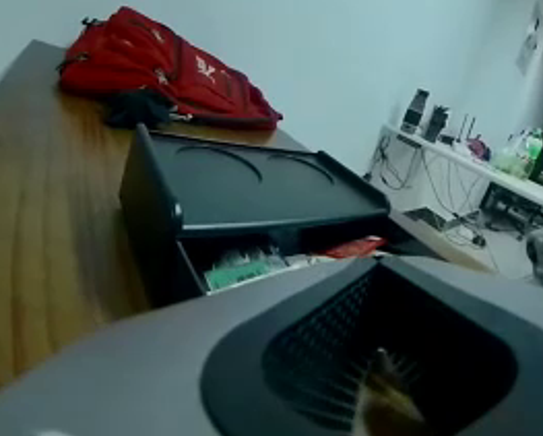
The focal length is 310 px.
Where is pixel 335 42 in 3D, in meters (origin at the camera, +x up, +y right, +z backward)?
(0.681, 0.228, -1.072)

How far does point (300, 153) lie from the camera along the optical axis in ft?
1.351

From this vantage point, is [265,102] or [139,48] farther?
[265,102]

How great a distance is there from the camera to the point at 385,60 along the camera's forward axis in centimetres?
126.9

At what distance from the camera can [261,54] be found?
3.164 feet

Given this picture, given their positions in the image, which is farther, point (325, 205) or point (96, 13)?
point (96, 13)

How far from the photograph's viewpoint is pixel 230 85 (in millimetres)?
706

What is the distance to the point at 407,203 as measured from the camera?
1916 millimetres

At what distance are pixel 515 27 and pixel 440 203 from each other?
1.556m

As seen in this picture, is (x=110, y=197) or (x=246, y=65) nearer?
(x=110, y=197)

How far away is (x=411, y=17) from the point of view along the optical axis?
118.6 centimetres

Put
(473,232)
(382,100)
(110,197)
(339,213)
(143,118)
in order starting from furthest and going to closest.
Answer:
(473,232)
(382,100)
(143,118)
(110,197)
(339,213)

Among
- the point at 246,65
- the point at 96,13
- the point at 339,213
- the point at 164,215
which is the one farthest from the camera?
the point at 246,65

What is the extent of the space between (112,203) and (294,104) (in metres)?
0.964

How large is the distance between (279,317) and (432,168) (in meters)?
2.105

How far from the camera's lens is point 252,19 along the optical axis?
0.873m

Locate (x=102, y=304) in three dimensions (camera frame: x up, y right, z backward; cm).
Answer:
(-6.4, -11.8, -22.7)

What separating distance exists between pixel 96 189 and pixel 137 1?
2.188 feet

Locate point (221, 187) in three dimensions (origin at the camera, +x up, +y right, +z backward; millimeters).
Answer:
(24, -41, -264)

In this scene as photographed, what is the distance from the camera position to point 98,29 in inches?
22.30

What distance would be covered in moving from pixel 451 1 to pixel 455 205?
68.64 inches

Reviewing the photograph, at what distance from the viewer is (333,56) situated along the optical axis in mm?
1110

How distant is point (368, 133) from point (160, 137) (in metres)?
1.384
